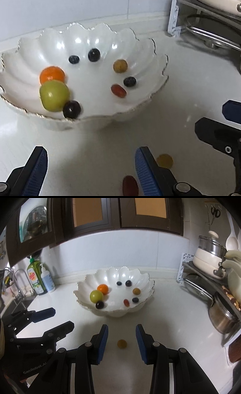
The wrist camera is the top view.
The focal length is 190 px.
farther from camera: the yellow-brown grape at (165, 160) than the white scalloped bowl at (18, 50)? no
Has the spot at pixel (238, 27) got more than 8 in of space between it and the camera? yes
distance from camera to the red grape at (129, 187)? Estimated at 20.6 cm.
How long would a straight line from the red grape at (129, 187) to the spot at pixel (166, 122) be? About 13.0 cm, straight-line.
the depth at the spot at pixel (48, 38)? I'd say 37.9 cm.
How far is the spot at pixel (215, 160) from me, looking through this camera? Approximately 25.2 cm.
